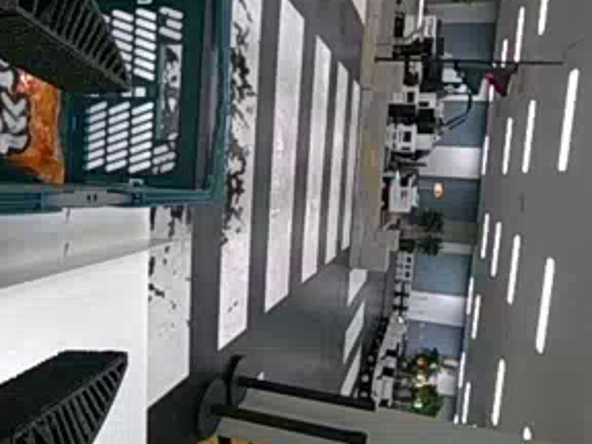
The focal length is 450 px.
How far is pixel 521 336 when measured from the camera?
7.02 metres

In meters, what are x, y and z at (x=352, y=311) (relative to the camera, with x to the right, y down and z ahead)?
(0.938, 1.486, 7.396)

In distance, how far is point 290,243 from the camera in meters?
3.71

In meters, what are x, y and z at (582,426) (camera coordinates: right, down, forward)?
(2.740, 1.959, 4.216)

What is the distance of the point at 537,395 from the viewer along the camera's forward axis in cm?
575.2

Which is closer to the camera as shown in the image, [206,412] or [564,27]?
[206,412]

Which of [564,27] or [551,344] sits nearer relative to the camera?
[551,344]

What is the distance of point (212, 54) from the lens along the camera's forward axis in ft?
1.32

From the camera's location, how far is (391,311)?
14.47 metres

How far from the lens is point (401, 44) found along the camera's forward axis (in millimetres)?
6670

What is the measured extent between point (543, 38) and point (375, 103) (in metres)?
3.14

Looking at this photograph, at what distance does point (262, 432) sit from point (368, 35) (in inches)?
211.11

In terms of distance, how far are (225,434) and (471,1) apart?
14.84 m

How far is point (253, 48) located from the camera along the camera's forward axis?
8.637 feet

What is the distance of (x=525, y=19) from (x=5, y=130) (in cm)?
1091.0

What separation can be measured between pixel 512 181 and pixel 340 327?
5178mm

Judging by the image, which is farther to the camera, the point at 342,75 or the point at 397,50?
the point at 397,50

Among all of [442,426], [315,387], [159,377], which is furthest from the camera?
[315,387]

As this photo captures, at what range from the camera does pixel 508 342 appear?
7.84 m

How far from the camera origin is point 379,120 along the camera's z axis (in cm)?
737.9

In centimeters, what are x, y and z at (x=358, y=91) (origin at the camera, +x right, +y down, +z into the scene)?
(84.3, -175.6, 599.0)

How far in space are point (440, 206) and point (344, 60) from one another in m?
10.46

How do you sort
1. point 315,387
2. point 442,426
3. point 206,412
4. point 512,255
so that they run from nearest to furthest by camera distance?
point 206,412 < point 442,426 < point 315,387 < point 512,255
